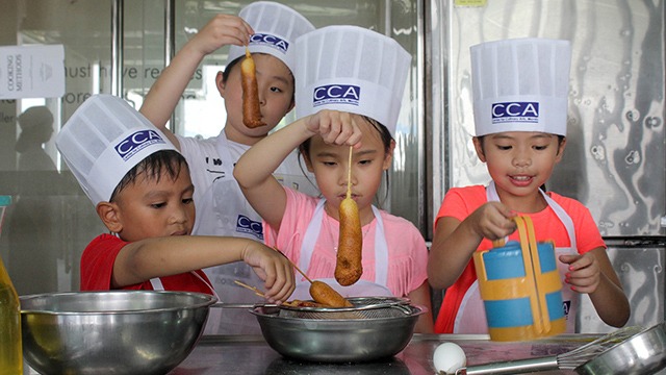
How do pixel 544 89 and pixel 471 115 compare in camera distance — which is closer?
pixel 544 89

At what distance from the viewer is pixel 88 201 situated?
2.97 m

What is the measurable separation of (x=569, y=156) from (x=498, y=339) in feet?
5.05

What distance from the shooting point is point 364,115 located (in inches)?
62.2

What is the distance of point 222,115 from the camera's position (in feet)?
9.69

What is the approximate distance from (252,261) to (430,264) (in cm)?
55

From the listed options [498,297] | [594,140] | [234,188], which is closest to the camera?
[498,297]

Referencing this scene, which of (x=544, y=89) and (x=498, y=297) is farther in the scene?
(x=544, y=89)

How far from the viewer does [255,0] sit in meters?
2.96

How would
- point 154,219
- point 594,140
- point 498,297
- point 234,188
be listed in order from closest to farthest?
point 498,297, point 154,219, point 234,188, point 594,140

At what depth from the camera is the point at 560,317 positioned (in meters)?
1.14

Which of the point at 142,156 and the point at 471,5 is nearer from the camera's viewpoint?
the point at 142,156

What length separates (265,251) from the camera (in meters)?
1.18

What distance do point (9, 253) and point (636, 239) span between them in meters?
2.33

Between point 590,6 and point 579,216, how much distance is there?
106cm

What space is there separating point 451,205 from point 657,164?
1.14 m

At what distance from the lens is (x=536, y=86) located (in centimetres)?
164

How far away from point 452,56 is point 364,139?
3.58 ft

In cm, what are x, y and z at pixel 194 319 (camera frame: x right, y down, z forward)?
(-18, 17, 95)

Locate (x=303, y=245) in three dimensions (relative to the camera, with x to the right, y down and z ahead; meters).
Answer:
(-0.07, 0.13, 1.67)

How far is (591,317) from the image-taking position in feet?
8.27

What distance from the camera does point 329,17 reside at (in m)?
2.98

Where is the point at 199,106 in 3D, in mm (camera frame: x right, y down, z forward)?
(-526, -317, 2959)
